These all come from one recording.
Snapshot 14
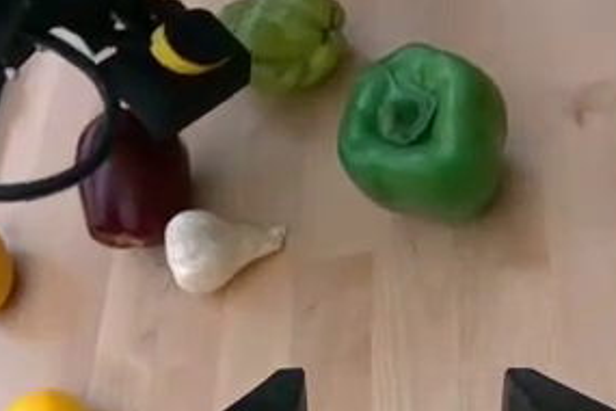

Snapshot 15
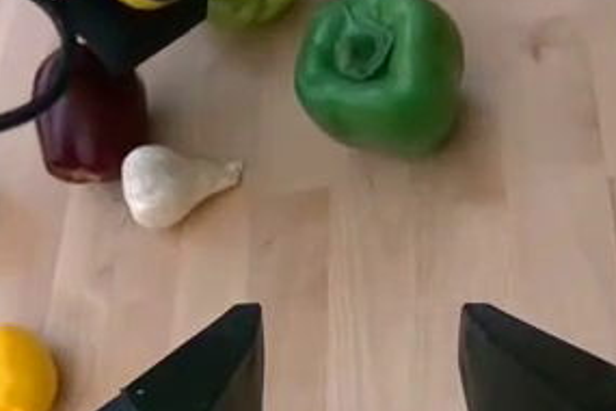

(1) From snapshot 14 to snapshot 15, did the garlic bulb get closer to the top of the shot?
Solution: yes
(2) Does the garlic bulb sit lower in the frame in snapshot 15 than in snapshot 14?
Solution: no
